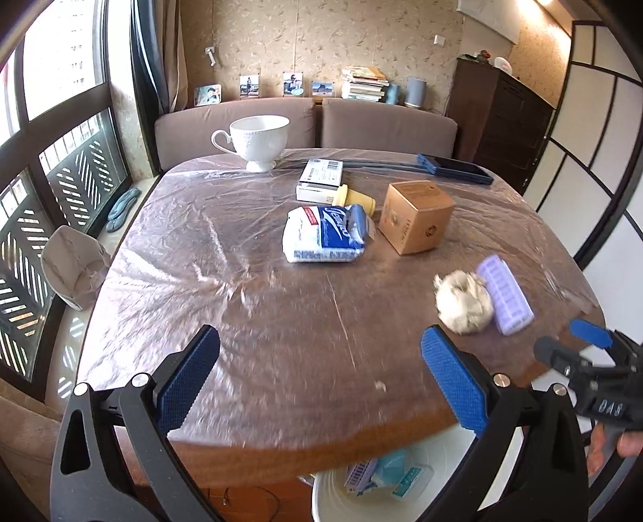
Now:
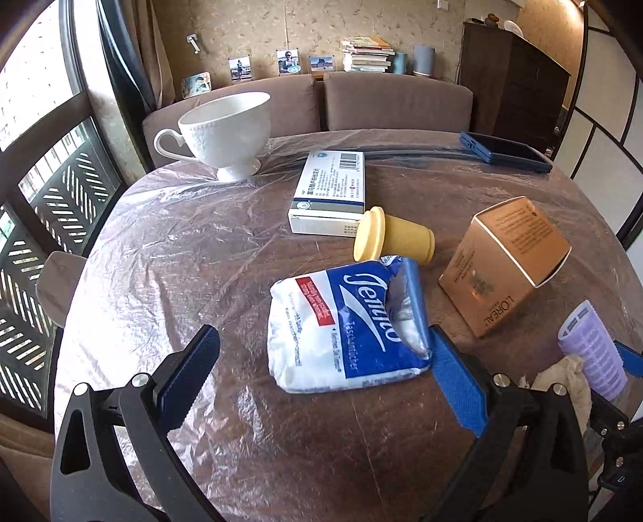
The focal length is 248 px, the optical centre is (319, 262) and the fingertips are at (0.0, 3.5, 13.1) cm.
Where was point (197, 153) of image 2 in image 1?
[241, 149]
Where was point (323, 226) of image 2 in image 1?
[315, 196]
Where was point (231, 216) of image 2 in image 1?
[259, 189]
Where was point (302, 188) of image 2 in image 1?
[304, 177]
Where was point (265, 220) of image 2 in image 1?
[281, 193]
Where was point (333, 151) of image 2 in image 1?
[324, 159]
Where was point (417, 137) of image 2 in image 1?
[385, 156]
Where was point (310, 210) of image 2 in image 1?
[309, 186]
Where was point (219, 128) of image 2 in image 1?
[259, 136]
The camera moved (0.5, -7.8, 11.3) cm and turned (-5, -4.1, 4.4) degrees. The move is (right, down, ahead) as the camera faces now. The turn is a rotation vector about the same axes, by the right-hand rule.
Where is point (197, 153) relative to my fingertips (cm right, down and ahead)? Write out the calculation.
Match in image 1: (241, 149)
Lens distortion: large, but it mostly cancels out here
Corrected for the turn = (241, 149) rotated by (5, 4.1, -4.4) degrees = (248, 130)
Disparity in x = 248 - 197 = 51 px
Pixels from centre = 248 - 319 = -71 px
Depth = (focal length · move right - pixels from centre · move ahead) / disparity = (248 · 0.5 - (-71) · 11.3) / 51 = (124 - (-802.3)) / 51 = 926.3 / 51 = 18.2 cm
Right of the camera ≈ -10.6 cm
Down from the camera ≈ -9.6 cm
From the fingertips = (right, down, depth) - fingertips = (-10.6, -9.6, 18.2) - (0.0, 3.5, 13.1) = (-10.6, -13.1, 5.1) cm
Would the fingertips close on that exact spot? no
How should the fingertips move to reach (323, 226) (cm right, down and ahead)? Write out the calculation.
Match in image 1: (315, 196)
Lens distortion: small
Corrected for the turn = (315, 196) rotated by (5, 4.1, -4.4) degrees = (327, 172)
Disparity in y = 172 - 226 = -54 px
Pixels from centre = 172 - 262 = -90 px
Depth = (focal length · move down - pixels from centre · move ahead) / disparity = (248 · (-7.8) - (-90) · 11.3) / (-54) = (-1934.4 - (-1017)) / (-54) = -917.4 / (-54) = 17.0 cm
Right of the camera = (x - centre x) · depth / focal length = (323 - 319) · 17.0 / 248 = 0.3 cm
Down from the camera = (y - centre y) · depth / focal length = (226 - 262) · 17.0 / 248 = -2.5 cm
From the fingertips = (right, down, depth) - fingertips = (0.3, -2.5, 17.0) - (0.0, 3.5, 13.1) = (0.3, -6.0, 3.9) cm
Would the fingertips close on that exact spot? no
